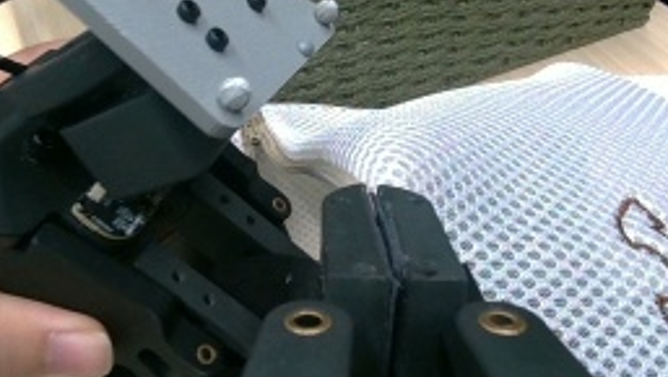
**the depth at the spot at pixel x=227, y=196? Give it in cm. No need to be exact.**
17 centimeters

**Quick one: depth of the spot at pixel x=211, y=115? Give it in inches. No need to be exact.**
4 inches

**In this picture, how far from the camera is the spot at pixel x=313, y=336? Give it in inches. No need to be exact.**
3 inches

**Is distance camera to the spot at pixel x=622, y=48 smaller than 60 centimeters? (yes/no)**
Yes

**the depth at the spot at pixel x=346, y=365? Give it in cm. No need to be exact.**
7 centimeters

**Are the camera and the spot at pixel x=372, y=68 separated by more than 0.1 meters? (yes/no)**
Yes

